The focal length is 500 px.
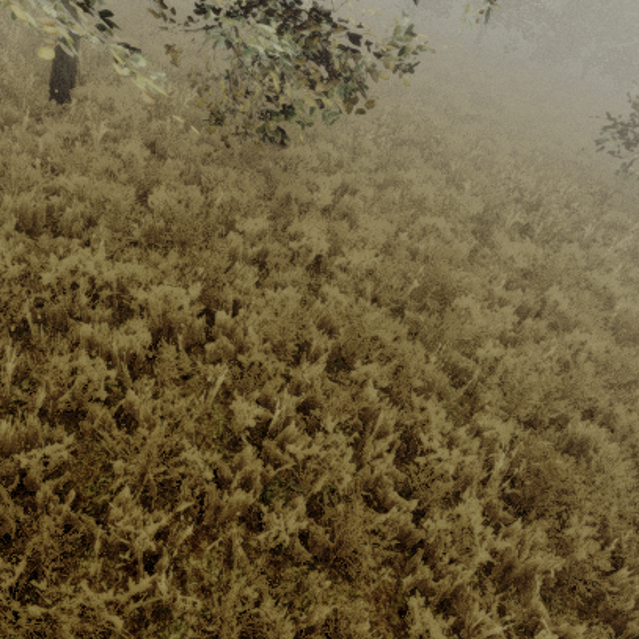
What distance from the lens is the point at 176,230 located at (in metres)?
5.98

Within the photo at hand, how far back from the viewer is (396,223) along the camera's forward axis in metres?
7.86

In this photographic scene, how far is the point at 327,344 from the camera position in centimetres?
538

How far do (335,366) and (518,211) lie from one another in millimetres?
5582

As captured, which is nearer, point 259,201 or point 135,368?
point 135,368

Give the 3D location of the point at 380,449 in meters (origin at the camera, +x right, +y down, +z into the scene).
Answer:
(0.50, 1.09, 4.63)

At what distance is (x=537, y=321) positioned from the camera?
7.53 m

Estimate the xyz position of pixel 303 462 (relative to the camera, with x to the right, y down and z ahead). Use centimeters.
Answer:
(-15, 113, 431)

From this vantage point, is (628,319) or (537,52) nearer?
(628,319)

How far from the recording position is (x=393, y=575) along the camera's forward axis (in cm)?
415

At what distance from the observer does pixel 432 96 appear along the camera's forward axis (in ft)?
52.2

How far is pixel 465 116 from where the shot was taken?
15246 millimetres

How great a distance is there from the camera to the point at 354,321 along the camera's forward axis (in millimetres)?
5355

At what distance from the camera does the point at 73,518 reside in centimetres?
343

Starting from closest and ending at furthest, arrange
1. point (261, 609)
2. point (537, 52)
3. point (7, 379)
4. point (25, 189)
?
point (261, 609), point (7, 379), point (25, 189), point (537, 52)

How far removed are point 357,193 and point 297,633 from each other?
6937 millimetres

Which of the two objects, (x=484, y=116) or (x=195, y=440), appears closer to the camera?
(x=195, y=440)

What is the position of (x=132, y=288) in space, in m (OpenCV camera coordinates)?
(-1.94, -0.33, 5.03)

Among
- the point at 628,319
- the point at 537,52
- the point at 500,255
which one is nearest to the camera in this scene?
the point at 628,319

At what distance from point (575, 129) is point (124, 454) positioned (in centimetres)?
2177

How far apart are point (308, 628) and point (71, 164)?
573 centimetres

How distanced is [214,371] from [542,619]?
3120mm
